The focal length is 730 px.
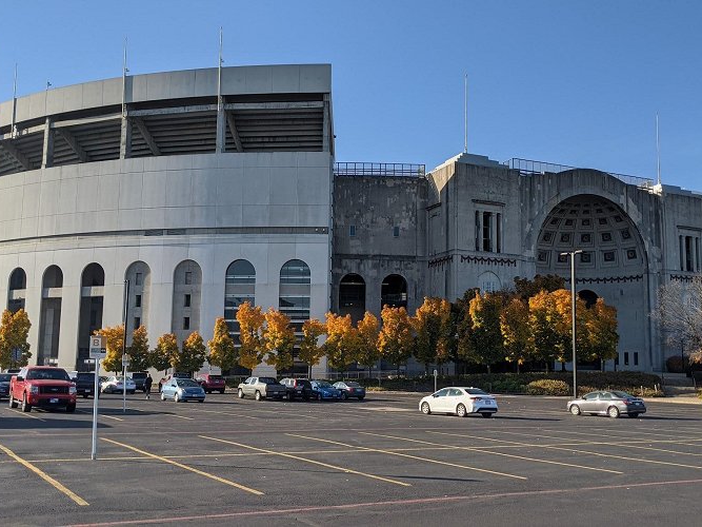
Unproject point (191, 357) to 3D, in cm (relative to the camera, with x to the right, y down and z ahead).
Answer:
(-1421, 837, 6484)

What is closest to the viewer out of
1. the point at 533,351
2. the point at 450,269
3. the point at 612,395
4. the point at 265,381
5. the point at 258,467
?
the point at 258,467

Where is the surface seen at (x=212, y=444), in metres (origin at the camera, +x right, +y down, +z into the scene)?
(-3.67, 4.77, 19.29)

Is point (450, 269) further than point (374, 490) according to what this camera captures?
Yes

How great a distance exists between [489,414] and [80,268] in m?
53.7

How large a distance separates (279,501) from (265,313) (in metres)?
56.4

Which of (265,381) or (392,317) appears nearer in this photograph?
(265,381)

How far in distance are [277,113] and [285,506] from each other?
67.9m

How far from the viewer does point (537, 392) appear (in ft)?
180

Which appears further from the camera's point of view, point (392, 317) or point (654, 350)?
point (654, 350)

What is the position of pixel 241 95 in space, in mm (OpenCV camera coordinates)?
(-10948, -16796, 73011)

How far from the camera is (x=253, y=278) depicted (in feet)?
233

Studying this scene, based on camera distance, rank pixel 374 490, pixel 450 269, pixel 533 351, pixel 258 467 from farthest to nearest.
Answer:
pixel 450 269, pixel 533 351, pixel 258 467, pixel 374 490

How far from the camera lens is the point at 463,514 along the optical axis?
10497 millimetres

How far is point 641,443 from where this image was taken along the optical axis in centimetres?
2132

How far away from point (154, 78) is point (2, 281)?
27992mm

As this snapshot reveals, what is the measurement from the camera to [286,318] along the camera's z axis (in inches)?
2435

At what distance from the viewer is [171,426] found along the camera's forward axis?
81.7 ft

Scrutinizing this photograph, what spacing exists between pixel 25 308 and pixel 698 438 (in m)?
70.3

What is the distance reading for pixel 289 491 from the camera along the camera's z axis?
40.0ft

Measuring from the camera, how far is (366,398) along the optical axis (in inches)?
1955

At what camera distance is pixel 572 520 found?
1019 cm

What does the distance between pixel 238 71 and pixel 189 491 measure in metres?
65.1
